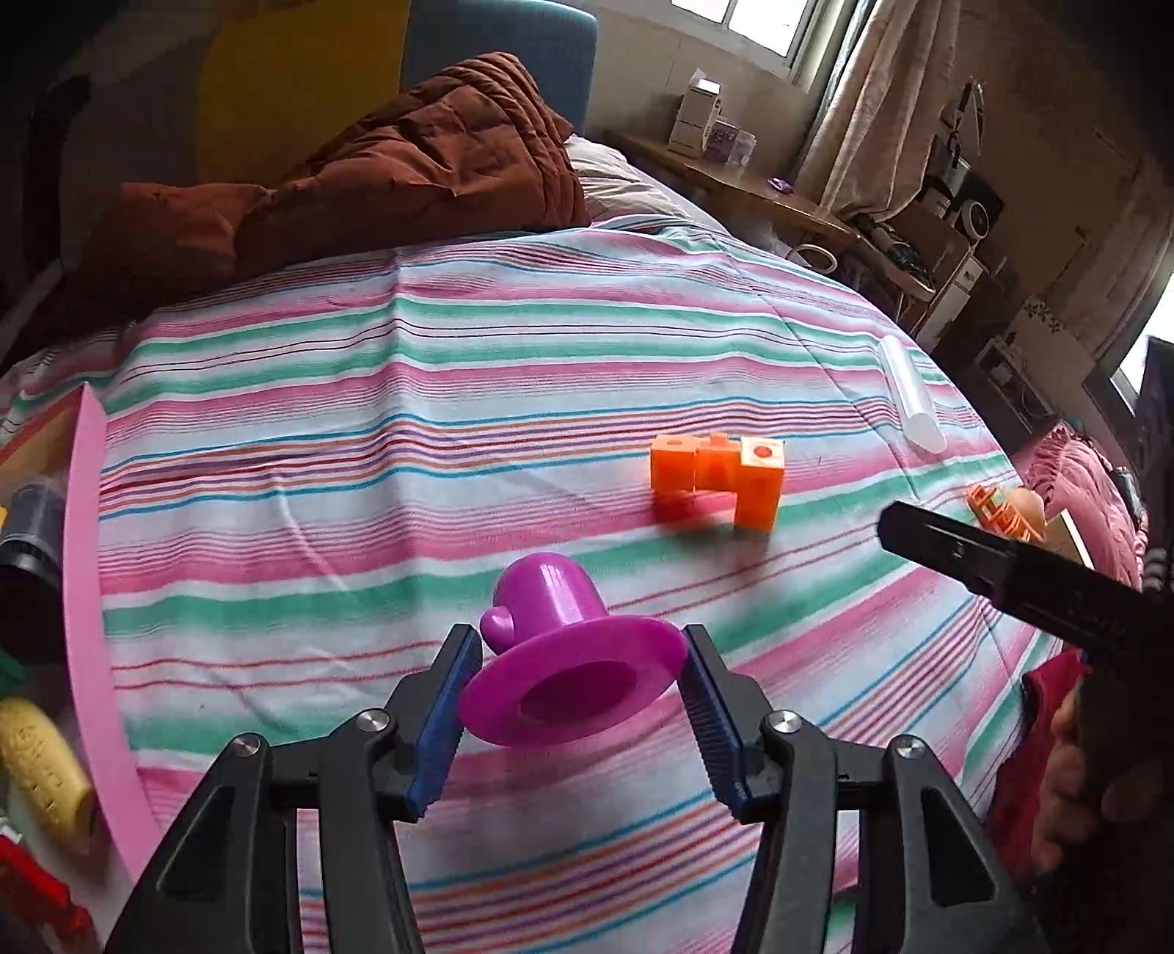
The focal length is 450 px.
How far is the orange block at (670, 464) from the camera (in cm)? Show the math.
Physical size ≈ 1.9 cm
Opposite edges: (650, 464), (695, 464)
Apparent size = 695 − 650 = 45 px
Depth = focal length × physical size ÷ apparent size = 450 × 1.9 ÷ 45 = 19.0 cm
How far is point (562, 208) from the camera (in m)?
0.355
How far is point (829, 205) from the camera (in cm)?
106.7
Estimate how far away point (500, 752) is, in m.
0.125
